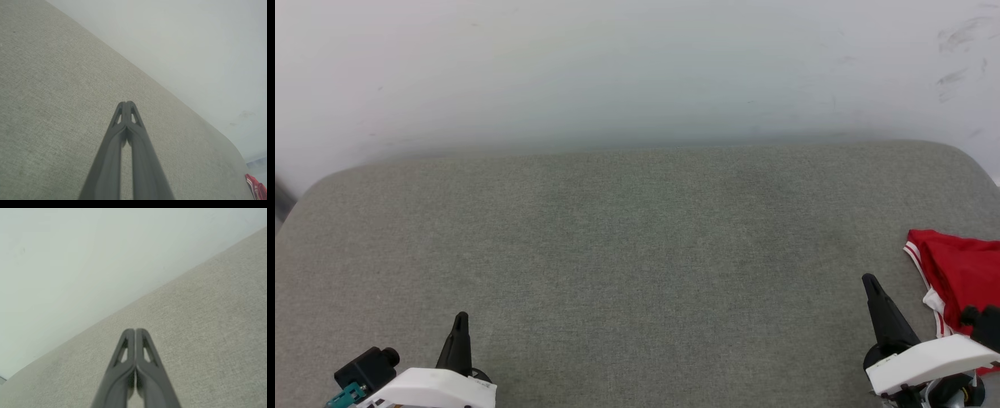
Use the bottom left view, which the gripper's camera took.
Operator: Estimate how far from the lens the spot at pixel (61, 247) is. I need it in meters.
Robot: around 0.638 m
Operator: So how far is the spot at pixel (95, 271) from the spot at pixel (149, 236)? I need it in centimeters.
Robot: around 19.4 cm
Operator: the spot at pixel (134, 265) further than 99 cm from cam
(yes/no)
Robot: no
